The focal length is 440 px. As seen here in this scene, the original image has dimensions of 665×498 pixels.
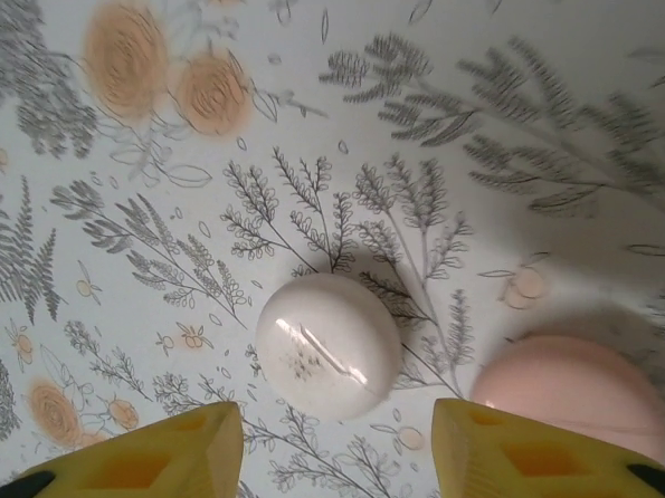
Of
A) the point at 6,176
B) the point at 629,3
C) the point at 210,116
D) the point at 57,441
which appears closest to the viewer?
the point at 629,3

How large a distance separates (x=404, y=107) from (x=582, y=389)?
0.292 ft

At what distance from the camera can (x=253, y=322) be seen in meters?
0.168

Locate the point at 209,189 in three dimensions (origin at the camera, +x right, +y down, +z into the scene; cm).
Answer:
(-4.5, -2.2, 16.1)

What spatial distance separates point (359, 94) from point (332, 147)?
1.8cm

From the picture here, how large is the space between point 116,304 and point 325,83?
13.7cm

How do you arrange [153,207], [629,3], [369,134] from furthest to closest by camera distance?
[153,207] → [369,134] → [629,3]

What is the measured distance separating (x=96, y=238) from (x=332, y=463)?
0.456ft

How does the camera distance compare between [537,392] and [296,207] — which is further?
[296,207]

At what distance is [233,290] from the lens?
168 millimetres

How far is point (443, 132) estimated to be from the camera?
125 millimetres

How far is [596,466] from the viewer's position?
6.2cm

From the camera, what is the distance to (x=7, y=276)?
0.226 meters

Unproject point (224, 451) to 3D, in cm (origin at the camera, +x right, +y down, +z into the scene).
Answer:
(-2.0, 3.8, 8.0)

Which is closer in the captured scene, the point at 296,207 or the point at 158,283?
the point at 296,207

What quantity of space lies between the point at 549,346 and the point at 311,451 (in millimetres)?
102

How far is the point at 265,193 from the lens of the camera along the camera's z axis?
152 millimetres

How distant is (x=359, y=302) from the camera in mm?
136

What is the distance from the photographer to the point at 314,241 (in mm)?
149

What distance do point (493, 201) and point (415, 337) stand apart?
0.050 metres

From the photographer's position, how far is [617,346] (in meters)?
0.120

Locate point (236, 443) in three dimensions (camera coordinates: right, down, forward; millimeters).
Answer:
(-20, 40, 89)
